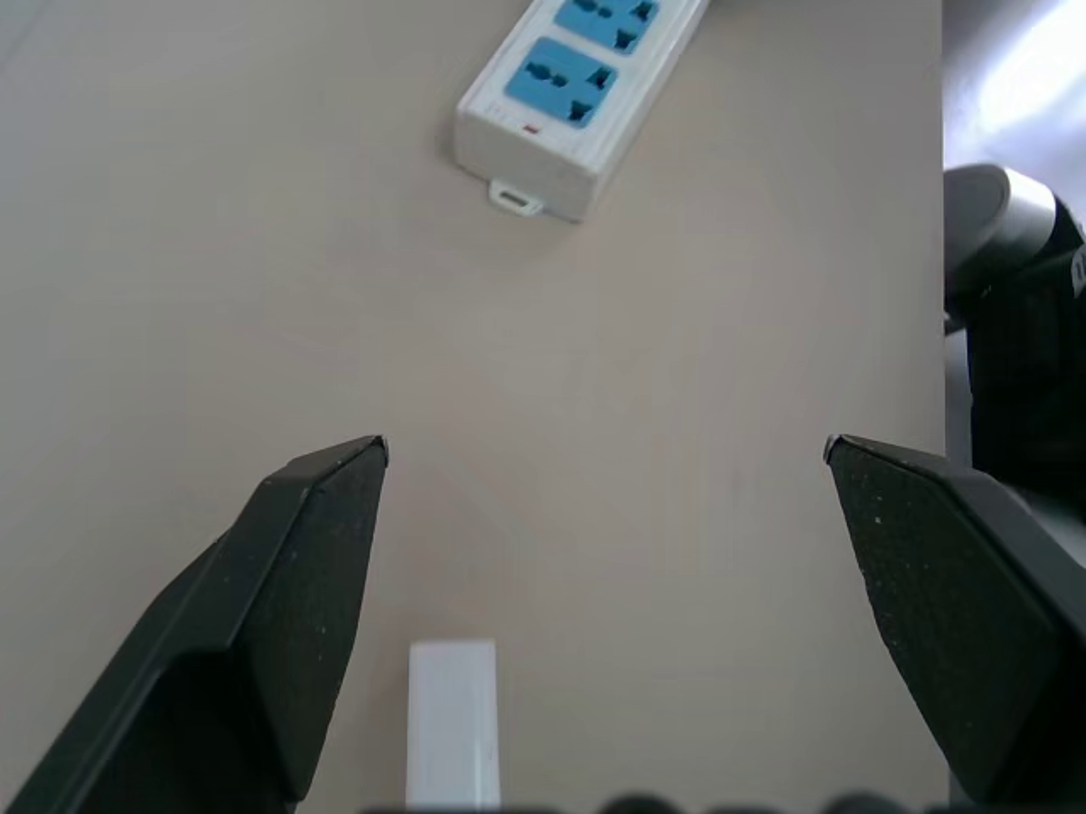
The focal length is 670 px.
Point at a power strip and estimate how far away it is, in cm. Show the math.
Pixel: (552, 114)
Endpoints: (504, 42), (638, 124)
Apparent size = √((638 − 504)² + (124 − 42)²) = 157 px
Actual size ≈ 5.8 cm
Depth = focal length × actual size / apparent size = 670 × 5.8 / 157 = 24.8 cm
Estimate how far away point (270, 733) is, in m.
0.064
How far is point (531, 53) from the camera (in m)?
0.243
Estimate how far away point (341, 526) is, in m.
0.084
